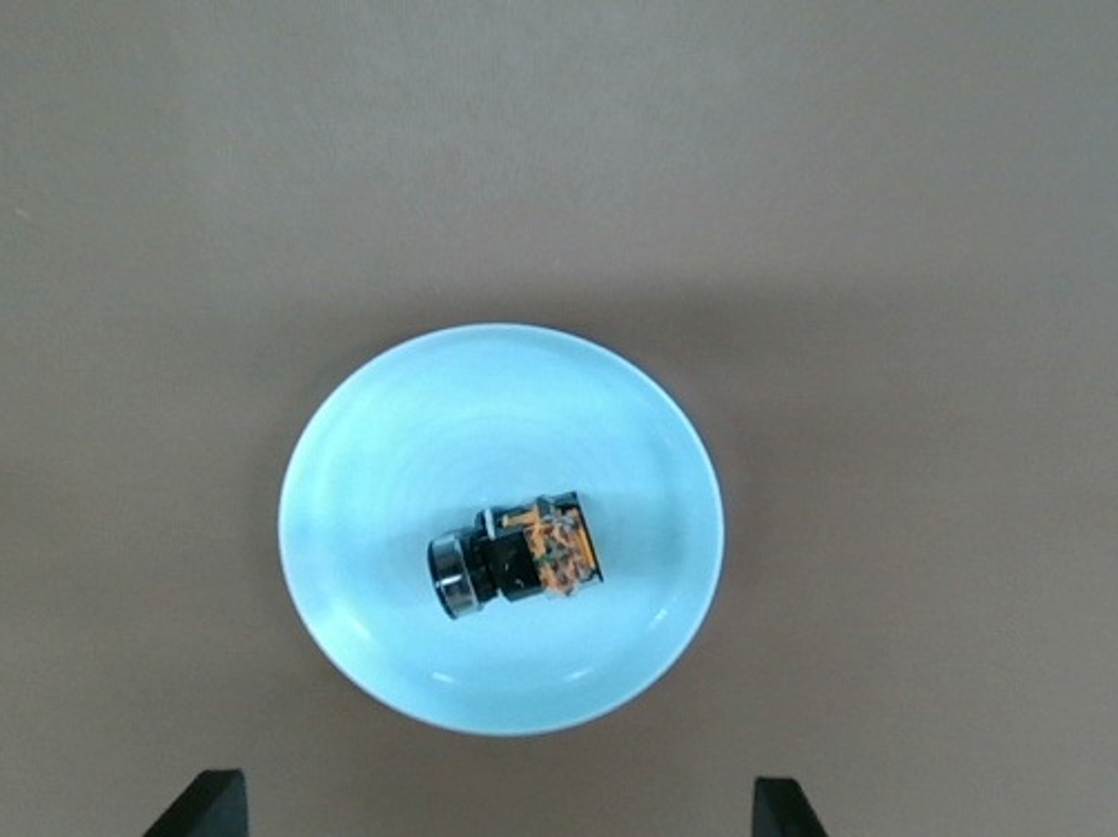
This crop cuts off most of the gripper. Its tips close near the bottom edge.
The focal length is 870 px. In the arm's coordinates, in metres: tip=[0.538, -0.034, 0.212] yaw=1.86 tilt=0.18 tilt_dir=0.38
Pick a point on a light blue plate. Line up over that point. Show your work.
Light blue plate: at (466, 419)
Where the gripper would land: (524, 480)
Gap right in the image ≈ -0.023 m
Gap up in the image ≈ 0.028 m
Image right, in the arm's axes = (cos(yaw), sin(yaw)) = (cos(1.86), sin(1.86)) = (-0.285, 0.958)
Image up, in the arm's axes = (-sin(yaw), cos(yaw)) = (-0.958, -0.285)
Move = gap right · image right + gap up · image up = -0.023 · (-0.285, 0.958) + 0.028 · (-0.958, -0.285) = (-0.020, -0.030) m
New position = tip + move = (0.538, -0.034) + (-0.020, -0.030) = (0.518, -0.064) m
Distance to move = √((-0.020)² + (-0.030)²) = 0.036 m
Lined up before moving (within 0.02 m)? 0.036 ≥ 0.02, so no
